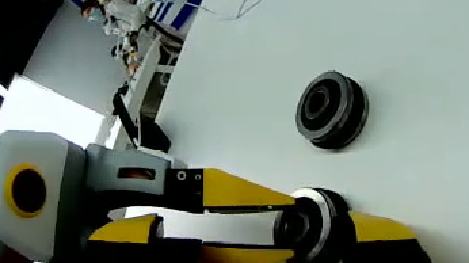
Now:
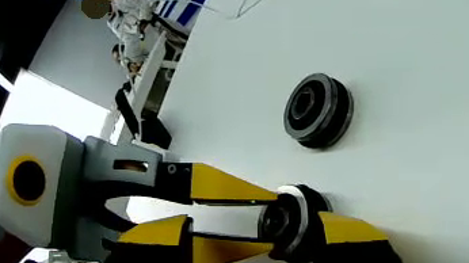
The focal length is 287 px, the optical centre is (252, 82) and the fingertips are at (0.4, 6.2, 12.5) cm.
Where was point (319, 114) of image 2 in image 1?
[334, 113]
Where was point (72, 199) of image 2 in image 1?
[75, 211]
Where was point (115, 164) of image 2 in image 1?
[120, 173]
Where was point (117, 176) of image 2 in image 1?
[122, 185]
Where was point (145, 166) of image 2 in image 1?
[152, 173]
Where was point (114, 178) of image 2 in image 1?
[119, 187]
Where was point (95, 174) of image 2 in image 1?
[99, 183]
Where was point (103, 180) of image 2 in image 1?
[108, 190]
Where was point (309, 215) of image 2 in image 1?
[331, 218]
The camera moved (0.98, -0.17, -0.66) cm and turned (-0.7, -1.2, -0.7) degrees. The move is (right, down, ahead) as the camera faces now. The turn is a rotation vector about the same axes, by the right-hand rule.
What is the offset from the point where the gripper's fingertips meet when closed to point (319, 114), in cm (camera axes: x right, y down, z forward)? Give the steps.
Match in image 1: (334, 113)
Lens distortion: small
Corrected for the turn = (334, 113) rotated by (0.7, 1.2, 0.7) degrees = (340, 111)
Shift in x = 340 - 319 = 21 px
Pixels from centre = 340 - 252 = 88 px
Depth = (focal length * move right - pixels from centre * move ahead) / shift = (287 * 0.98 - 88 * (-0.66)) / 21 = (281.26 - (-58.08)) / 21 = 339.34 / 21 = 16.2 cm
Right of the camera = (x - centre x) * depth / focal length = (319 - 252) * 16.2 / 287 = 3.8 cm
Down from the camera = (y - centre y) * depth / focal length = (114 - 82) * 16.2 / 287 = 1.8 cm
From the fingertips = (right, down, depth) - fingertips = (3.8, 1.8, 16.2) - (0.4, 6.2, 12.5) = (3.4, -4.4, 3.7) cm
Between the fingers? no
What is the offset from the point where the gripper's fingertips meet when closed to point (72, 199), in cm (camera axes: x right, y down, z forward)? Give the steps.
Match in image 1: (75, 211)
Lens distortion: too large to triangulate
Depth: about 13.5 cm
Right of the camera: about -10.6 cm
Down from the camera: about 6.9 cm
From the fingertips = (right, down, depth) - fingertips = (-10.6, 6.9, 13.5) - (0.4, 6.2, 12.5) = (-11.0, 0.7, 1.0) cm
Between the fingers? no
